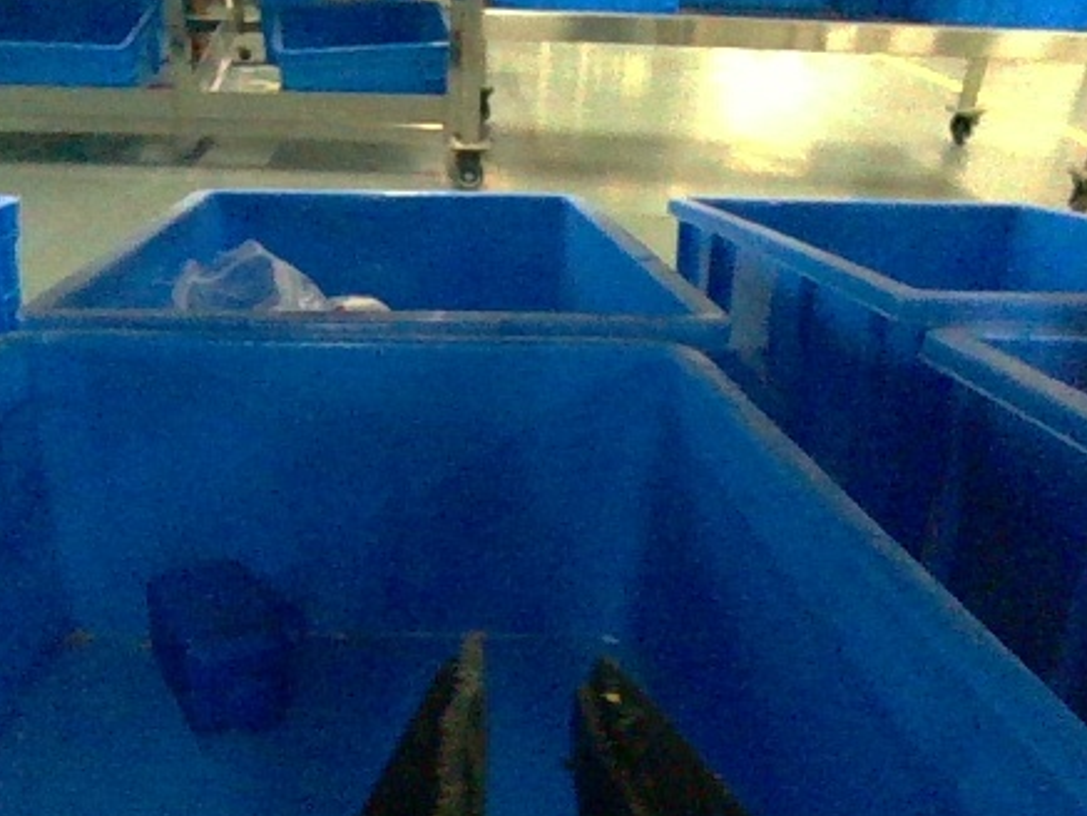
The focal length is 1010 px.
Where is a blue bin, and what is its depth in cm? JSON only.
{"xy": [511, 245], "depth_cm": 91.5}
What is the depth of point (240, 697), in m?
0.430
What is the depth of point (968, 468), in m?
0.457
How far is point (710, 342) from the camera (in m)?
0.489
